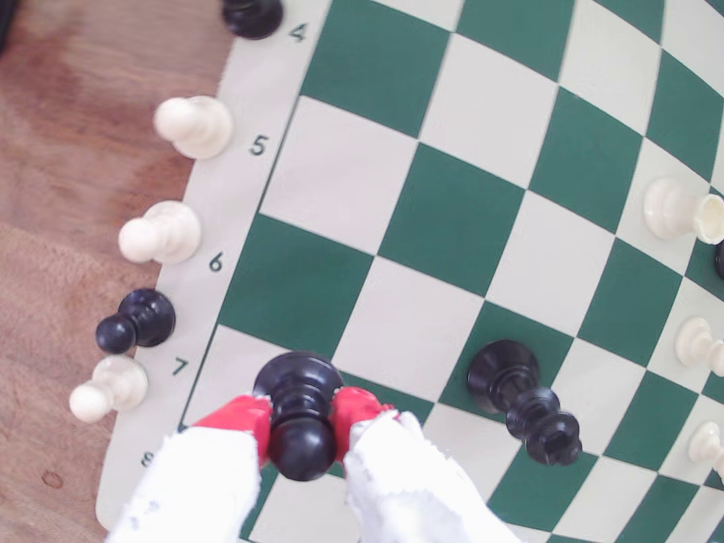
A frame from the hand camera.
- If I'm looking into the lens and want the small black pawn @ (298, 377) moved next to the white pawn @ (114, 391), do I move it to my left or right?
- right
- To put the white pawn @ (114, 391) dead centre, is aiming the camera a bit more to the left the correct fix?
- yes
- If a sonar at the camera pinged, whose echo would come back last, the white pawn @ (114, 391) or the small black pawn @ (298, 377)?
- the white pawn
